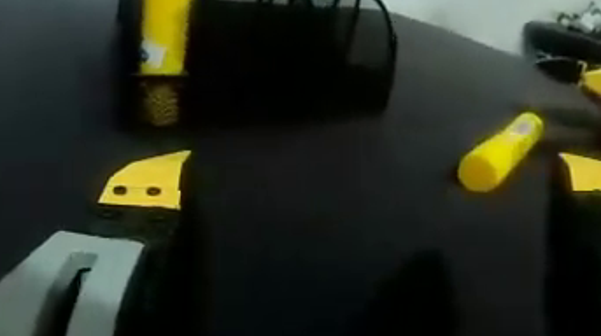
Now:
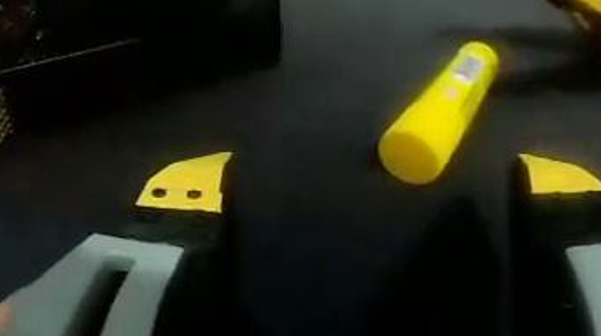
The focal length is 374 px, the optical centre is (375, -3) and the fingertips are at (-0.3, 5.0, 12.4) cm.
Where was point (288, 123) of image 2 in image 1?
[387, 149]
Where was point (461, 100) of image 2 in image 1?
[516, 144]
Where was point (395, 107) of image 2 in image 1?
[471, 143]
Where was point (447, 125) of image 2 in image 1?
[506, 155]
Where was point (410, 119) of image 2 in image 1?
[484, 148]
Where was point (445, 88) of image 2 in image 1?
[507, 135]
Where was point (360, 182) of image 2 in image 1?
[441, 188]
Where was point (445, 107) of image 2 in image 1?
[506, 145]
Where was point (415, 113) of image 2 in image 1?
[487, 146]
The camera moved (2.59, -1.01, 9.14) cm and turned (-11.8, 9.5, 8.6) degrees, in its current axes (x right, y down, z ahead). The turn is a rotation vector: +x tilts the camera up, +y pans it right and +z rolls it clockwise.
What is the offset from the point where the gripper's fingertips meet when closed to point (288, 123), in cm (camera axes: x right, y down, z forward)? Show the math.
Same point in image 1: (387, 149)
Lens distortion: too large to triangulate
Estimated depth ~ 18.0 cm
Right of the camera ~ -4.4 cm
Down from the camera ~ 6.4 cm
From the fingertips = (right, down, depth) - fingertips = (-4.4, 6.4, 18.0) - (-0.3, 5.0, 12.4) = (-4.1, 1.4, 5.6) cm
If I closed now, would that point be between the fingertips? no
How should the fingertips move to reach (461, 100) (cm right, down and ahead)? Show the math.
Same point in image 1: (516, 144)
Lens distortion: too large to triangulate
Estimated depth ~ 17.1 cm
Right of the camera ~ 4.1 cm
Down from the camera ~ 4.9 cm
From the fingertips = (right, down, depth) - fingertips = (4.1, 4.9, 17.1) - (-0.3, 5.0, 12.4) = (4.4, -0.1, 4.7) cm
If I closed now, would that point be between the fingertips? no
